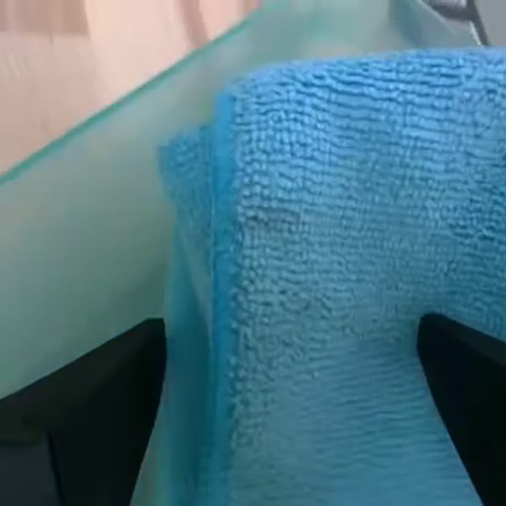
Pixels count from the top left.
> What left/right and up/down correction puts the folded blue towel located at column 399, row 267 dead ahead of the jaws? Reply in plain English.
Shift 23 mm right and 20 mm up.
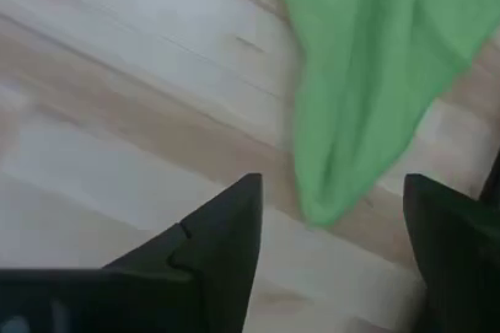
> What left/right and up/down correction puts the green towel located at column 394, row 31 dead ahead of the jaws? Reply in plain English.
Shift 55 mm right and 17 mm up.
